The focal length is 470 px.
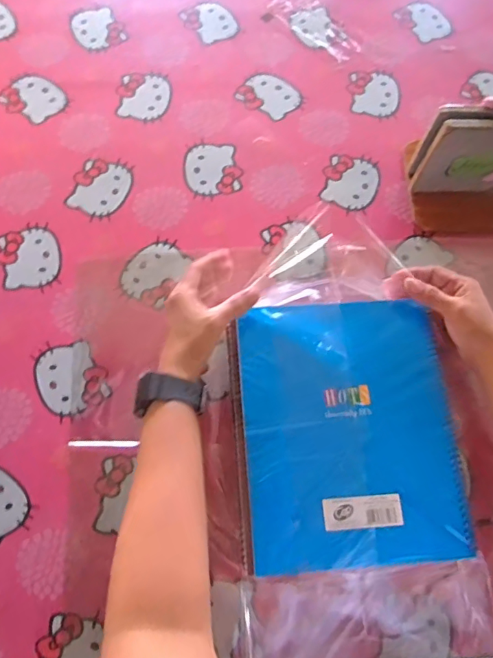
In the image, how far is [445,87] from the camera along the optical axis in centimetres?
66.8

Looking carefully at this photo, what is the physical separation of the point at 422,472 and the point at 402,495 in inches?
1.16

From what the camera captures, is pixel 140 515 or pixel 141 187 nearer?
pixel 140 515

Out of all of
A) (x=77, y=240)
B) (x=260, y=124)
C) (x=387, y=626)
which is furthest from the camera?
(x=260, y=124)

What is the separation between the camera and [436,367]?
475 millimetres

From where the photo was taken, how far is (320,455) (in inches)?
17.74

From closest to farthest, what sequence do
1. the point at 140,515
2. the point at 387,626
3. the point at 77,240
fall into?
1. the point at 140,515
2. the point at 387,626
3. the point at 77,240

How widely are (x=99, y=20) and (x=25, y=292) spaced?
0.432 metres

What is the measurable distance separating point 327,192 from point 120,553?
0.471m

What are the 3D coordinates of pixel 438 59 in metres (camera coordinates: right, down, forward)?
(0.277, -0.390, 0.685)

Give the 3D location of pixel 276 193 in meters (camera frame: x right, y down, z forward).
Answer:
(0.038, -0.173, 0.604)

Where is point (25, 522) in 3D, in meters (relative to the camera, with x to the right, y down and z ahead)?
(-0.222, 0.195, 0.477)

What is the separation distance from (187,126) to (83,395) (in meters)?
0.377

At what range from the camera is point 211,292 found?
0.525 metres

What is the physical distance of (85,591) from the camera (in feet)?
1.499

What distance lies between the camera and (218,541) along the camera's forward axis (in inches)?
19.15

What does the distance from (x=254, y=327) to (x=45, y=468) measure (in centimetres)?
26.2

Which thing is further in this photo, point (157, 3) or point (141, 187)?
point (157, 3)

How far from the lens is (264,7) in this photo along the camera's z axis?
0.707 m

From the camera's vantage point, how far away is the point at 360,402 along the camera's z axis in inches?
18.26

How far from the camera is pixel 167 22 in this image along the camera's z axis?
0.696 m

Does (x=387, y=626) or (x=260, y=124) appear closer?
(x=387, y=626)

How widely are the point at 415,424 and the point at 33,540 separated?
1.294 feet
